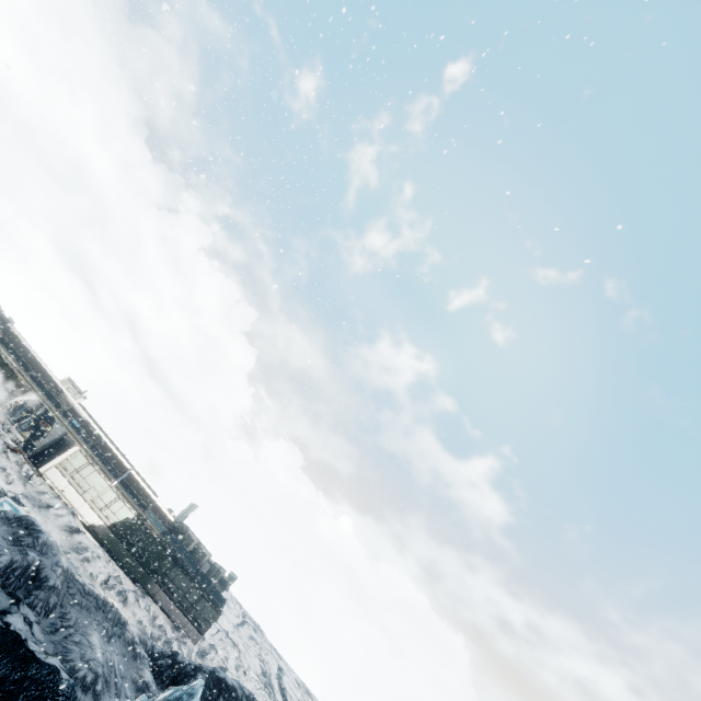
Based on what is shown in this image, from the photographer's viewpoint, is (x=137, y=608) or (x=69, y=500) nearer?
(x=137, y=608)

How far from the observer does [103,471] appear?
28266 millimetres

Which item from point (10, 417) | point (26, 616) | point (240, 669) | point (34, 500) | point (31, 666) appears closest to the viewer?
point (31, 666)

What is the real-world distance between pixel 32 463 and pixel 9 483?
502 cm

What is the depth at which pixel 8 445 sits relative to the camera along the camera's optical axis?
79.6ft

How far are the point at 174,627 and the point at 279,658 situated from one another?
120 feet

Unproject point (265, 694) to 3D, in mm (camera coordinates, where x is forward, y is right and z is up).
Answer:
(36719, -8893, -36088)

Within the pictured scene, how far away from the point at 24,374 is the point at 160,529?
16.4 meters

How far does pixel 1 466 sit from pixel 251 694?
67.0ft

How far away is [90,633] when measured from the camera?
1340 centimetres

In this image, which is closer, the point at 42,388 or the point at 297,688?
the point at 42,388

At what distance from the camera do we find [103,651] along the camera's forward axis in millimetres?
13508

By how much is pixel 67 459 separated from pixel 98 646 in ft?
61.5

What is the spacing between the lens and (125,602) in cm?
2311

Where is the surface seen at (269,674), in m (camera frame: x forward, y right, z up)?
(43.44, -9.98, -40.11)

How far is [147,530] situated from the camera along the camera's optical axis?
28.5 m

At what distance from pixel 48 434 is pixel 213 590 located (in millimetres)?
18671

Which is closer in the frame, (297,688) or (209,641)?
(209,641)

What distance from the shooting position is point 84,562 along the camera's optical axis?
21.8 metres

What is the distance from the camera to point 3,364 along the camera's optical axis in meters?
26.3

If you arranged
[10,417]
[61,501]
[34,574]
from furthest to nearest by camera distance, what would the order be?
[10,417] > [61,501] > [34,574]

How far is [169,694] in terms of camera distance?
6445mm

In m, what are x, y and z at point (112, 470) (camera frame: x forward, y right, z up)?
(35.66, -24.24, -12.20)
